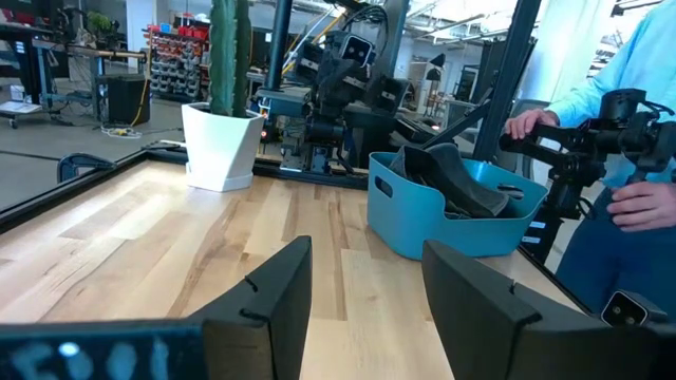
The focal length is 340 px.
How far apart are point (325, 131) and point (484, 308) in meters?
0.668

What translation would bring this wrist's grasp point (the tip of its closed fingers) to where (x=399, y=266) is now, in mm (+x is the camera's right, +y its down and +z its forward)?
(71, 82, 360)

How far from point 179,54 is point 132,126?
5.516 feet

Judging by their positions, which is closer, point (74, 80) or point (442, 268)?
point (442, 268)

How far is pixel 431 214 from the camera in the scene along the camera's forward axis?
0.460 m

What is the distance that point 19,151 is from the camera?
232.3cm

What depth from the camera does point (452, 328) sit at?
8.5 centimetres

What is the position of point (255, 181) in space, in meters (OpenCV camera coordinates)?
(-0.173, -0.024, 0.689)

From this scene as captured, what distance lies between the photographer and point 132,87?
10.858 feet

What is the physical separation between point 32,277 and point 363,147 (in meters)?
0.860

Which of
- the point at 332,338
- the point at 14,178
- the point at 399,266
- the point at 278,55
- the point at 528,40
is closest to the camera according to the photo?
the point at 332,338

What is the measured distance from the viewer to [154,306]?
32.0 cm

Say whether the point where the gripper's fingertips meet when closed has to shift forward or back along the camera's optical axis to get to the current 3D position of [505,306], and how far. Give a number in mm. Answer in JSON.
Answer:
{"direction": "back", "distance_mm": 45}

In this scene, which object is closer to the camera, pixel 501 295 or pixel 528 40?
pixel 501 295

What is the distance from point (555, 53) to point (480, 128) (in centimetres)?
353.2

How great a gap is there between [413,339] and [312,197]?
0.369 m

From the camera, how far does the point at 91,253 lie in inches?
14.73

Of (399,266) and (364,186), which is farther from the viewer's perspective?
(364,186)

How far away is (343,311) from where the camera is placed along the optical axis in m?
0.359

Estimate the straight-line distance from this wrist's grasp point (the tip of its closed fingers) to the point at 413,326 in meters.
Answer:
0.280

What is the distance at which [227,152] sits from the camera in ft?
1.913

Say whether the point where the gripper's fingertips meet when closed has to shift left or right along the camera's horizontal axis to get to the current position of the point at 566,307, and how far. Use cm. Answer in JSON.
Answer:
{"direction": "right", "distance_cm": 3.3}

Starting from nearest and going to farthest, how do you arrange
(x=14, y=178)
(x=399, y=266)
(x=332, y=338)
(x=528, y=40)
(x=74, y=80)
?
(x=332, y=338), (x=399, y=266), (x=528, y=40), (x=14, y=178), (x=74, y=80)

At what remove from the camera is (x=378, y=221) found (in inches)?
21.21

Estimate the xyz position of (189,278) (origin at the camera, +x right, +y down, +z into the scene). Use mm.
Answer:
(-165, 93, 371)

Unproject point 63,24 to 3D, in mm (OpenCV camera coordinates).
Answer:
(-2484, -1511, 3034)

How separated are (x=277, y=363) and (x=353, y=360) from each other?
0.258 m
